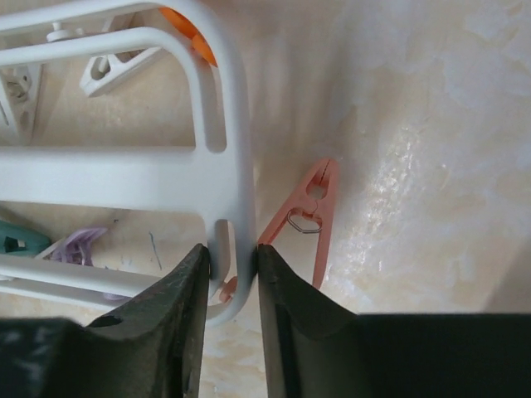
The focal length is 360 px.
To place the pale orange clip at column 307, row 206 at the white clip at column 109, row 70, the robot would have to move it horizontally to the left in the image.
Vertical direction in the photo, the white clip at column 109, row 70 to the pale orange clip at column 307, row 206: down.
